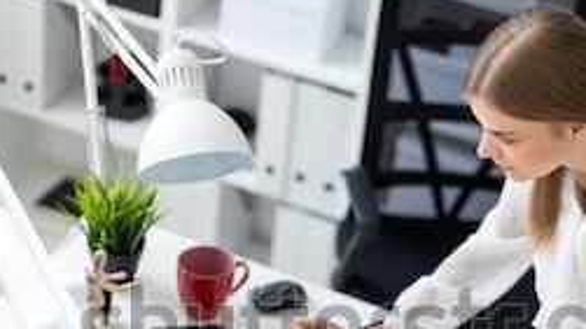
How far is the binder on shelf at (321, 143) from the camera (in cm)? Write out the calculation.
Edge pixels: (328, 89), (315, 211)
True span ≈ 29.5 cm
Span in the image = √((328 - 315)² + (211 - 89)²) = 123 px
Focal length ≈ 1410 px
Distance = focal length · true span / span in the image = 1410 · 29.5 / 123 = 338.2 cm
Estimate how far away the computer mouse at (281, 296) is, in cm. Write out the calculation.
Edge pixels: (249, 301), (305, 291)
True span ≈ 9.8 cm
Span in the image = √((305 - 249)² + (301 - 291)²) = 57 px
Distance = focal length · true span / span in the image = 1410 · 9.8 / 57 = 242.4 cm
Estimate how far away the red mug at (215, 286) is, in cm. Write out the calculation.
Edge pixels: (208, 245), (208, 322)
True span ≈ 13.1 cm
Span in the image = 322 - 245 = 77 px
Distance = focal length · true span / span in the image = 1410 · 13.1 / 77 = 239.9 cm
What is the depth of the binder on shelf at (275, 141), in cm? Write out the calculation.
Edge pixels: (279, 74), (266, 192)
True span ≈ 28.8 cm
Span in the image = √((279 - 266)² + (192 - 74)²) = 119 px
Distance = focal length · true span / span in the image = 1410 · 28.8 / 119 = 341.2 cm
